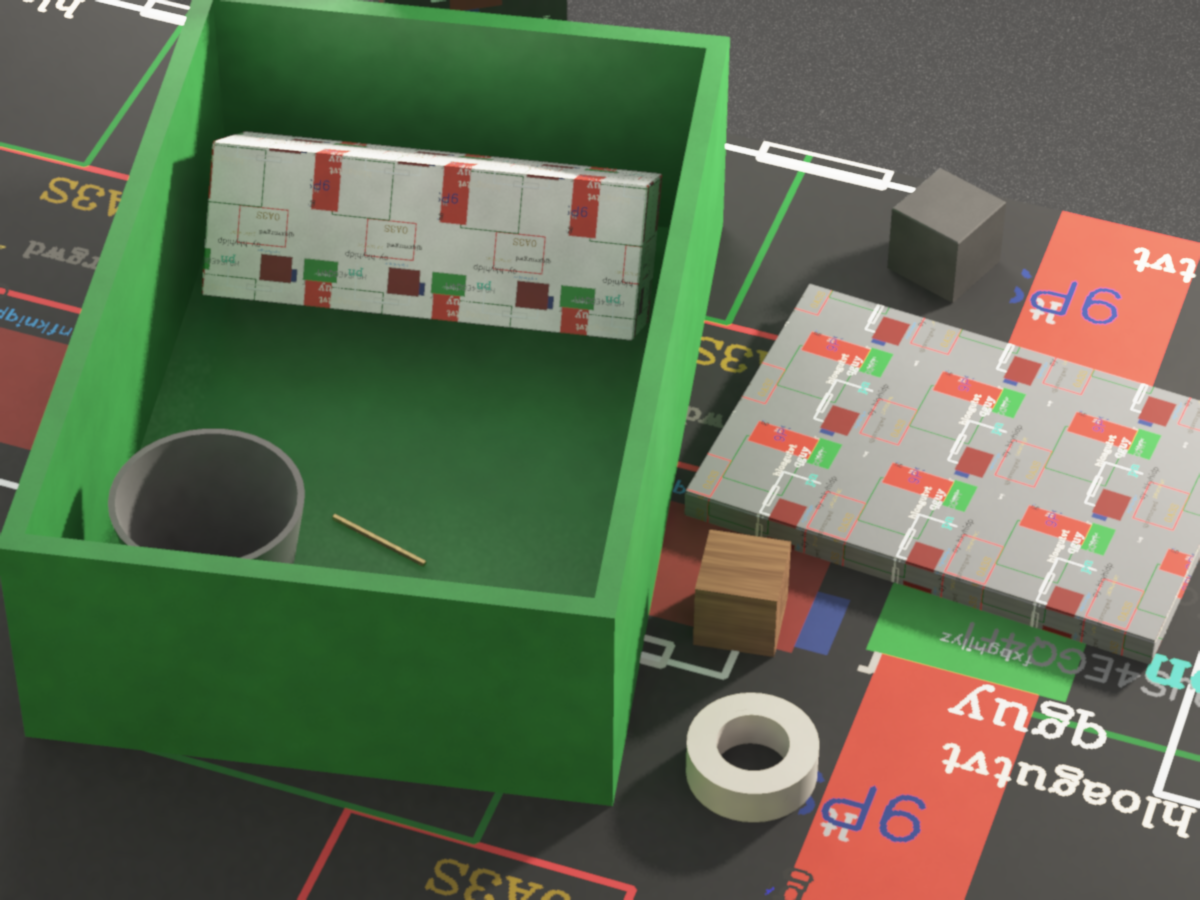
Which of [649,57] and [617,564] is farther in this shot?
[649,57]

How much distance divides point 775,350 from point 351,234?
210mm

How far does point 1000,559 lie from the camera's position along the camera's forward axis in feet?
5.686

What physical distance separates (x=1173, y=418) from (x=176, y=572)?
49.7cm

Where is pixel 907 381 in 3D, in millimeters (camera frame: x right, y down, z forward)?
(146, -32, 1814)

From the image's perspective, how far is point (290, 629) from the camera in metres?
1.600

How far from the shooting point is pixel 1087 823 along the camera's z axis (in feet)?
5.395

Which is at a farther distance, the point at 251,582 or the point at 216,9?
the point at 216,9

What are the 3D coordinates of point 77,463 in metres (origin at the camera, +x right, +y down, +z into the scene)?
(-0.229, 0.006, 1.676)

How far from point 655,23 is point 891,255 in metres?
1.535

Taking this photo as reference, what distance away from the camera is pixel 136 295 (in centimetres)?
175.5

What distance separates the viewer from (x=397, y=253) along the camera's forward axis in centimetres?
179.8

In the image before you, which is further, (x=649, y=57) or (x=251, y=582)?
(x=649, y=57)

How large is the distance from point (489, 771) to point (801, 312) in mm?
322

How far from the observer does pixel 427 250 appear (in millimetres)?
1796

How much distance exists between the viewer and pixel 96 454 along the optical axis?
1710mm

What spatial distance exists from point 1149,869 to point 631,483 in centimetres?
27.5

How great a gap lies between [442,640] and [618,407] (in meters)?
0.260

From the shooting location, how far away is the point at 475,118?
1.877 meters

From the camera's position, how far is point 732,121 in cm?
329.6

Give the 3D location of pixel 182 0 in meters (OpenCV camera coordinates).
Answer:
(-0.372, -0.400, 3.410)
